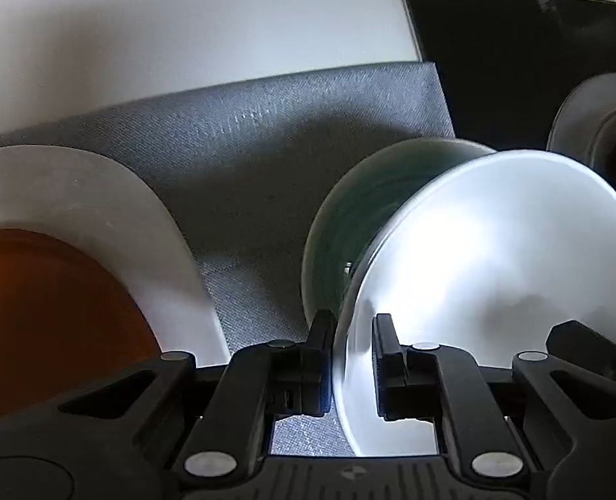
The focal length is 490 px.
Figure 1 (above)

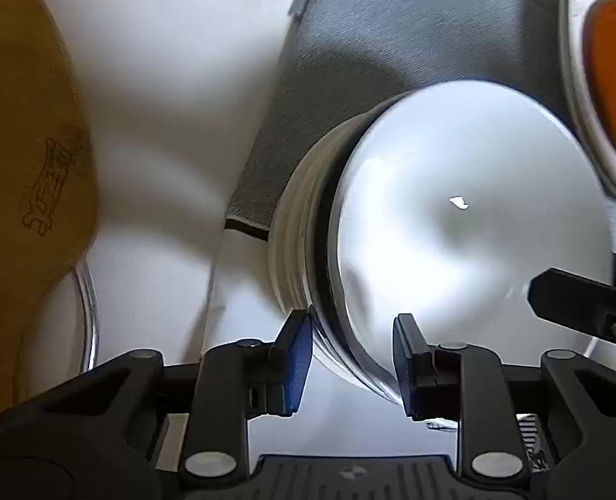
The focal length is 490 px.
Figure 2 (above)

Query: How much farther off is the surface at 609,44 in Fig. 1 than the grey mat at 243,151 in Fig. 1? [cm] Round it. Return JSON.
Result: {"value_cm": 6}
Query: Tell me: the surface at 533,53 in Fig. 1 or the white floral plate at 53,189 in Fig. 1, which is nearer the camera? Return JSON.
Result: {"value": "white floral plate at 53,189 in Fig. 1"}
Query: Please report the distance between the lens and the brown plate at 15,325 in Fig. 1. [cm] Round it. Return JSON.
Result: {"value_cm": 19}
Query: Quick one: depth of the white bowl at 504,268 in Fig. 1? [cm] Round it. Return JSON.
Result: {"value_cm": 17}
